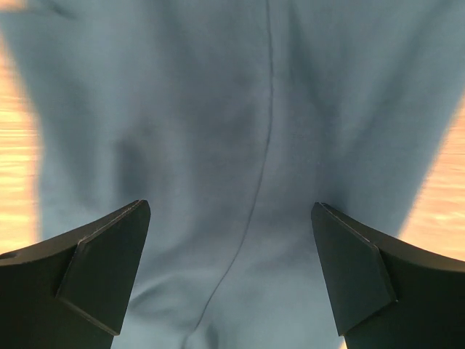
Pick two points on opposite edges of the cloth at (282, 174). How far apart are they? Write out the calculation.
Physical size ≈ 23.7 cm
Opposite edges: (41, 174), (424, 174)
Apparent size = 424 - 41 = 383 px
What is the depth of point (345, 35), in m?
0.137
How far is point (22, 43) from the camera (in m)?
0.165
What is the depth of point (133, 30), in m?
0.153
